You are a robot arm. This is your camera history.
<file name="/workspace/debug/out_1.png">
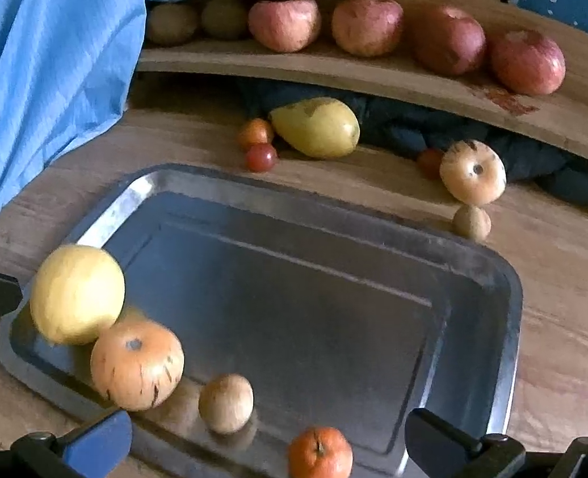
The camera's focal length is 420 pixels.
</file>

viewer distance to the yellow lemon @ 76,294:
8.2 in
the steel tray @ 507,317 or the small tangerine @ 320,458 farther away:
the steel tray
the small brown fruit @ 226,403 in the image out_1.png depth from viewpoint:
7.3 in
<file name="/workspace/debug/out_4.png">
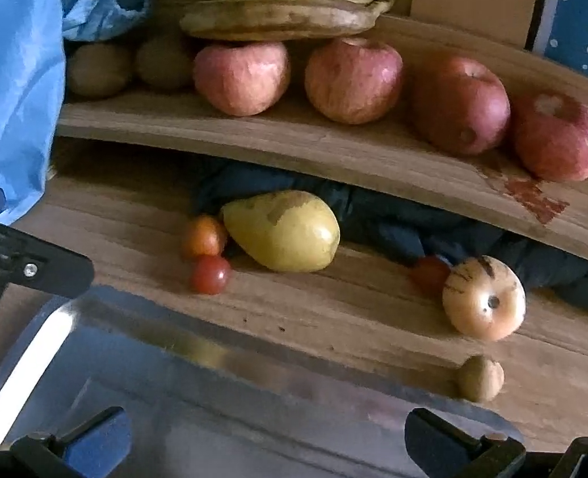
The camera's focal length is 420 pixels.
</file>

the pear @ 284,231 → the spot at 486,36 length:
8.2 in
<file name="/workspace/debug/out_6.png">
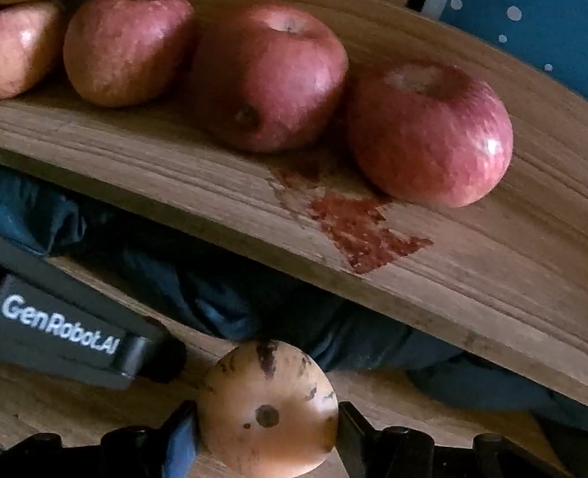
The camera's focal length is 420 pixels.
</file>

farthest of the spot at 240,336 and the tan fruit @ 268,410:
the spot at 240,336
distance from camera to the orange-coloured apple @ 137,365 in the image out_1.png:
7.2 in
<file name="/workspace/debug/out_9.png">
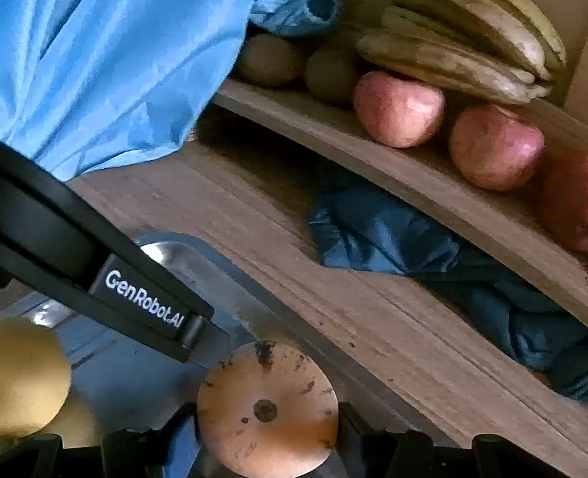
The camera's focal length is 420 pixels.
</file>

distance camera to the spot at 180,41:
12.0 in
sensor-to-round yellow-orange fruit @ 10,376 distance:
5.8 in
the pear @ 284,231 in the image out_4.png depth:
9.6 in
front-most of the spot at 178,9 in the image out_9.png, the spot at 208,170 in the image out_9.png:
the spot at 178,9 in the image out_9.png
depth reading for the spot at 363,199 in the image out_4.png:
10.5 in
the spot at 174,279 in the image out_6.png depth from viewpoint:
7.1 in
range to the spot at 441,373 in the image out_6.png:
6.8 in
